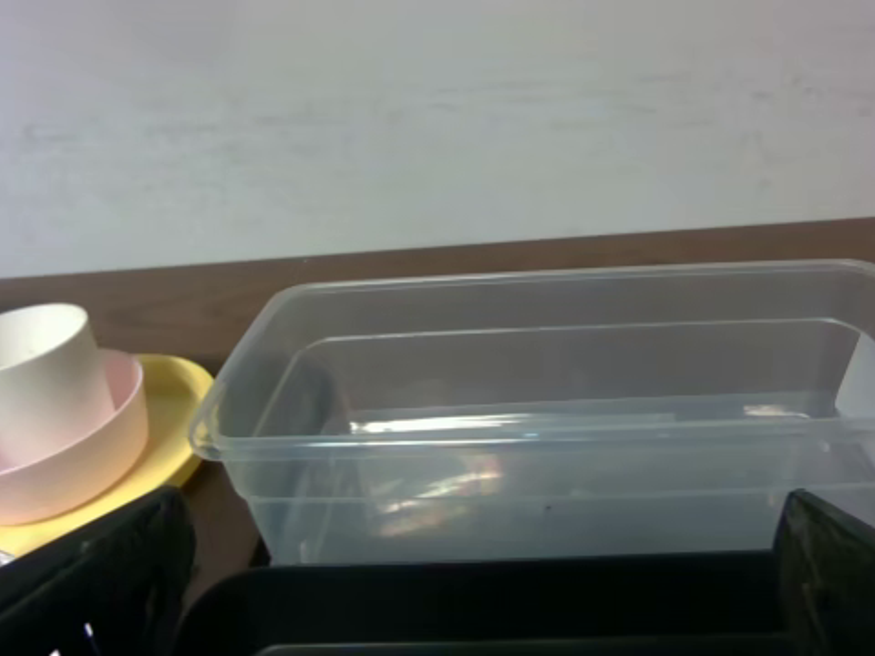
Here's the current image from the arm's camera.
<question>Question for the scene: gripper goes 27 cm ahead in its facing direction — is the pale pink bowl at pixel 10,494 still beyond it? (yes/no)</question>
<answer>no</answer>
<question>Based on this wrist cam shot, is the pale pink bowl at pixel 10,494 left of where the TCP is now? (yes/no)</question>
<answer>yes</answer>
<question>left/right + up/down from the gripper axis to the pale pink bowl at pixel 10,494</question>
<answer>left 23.3 cm, down 12.7 cm</answer>
